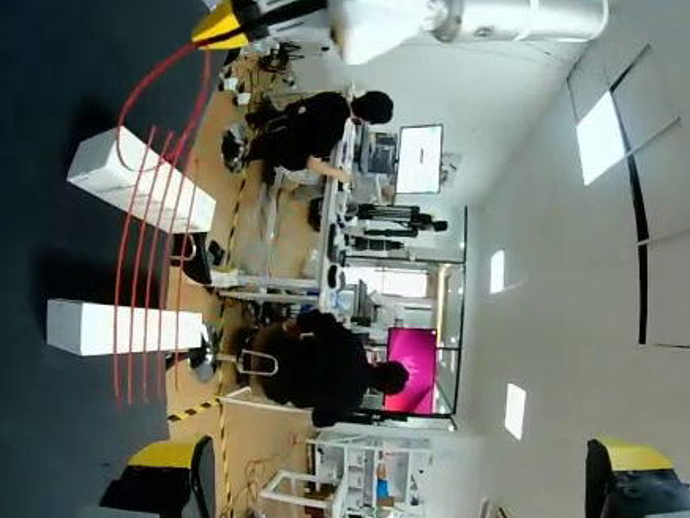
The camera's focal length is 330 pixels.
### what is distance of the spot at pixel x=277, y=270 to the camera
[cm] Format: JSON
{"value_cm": 323.3}

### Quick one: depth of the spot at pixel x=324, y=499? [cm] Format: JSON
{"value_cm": 364.4}

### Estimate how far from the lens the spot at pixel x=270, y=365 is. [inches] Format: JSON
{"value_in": 66.2}

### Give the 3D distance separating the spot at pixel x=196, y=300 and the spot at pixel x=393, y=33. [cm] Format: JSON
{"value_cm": 198.3}

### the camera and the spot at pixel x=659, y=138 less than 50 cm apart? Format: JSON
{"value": false}

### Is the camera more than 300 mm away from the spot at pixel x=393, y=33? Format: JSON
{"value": false}

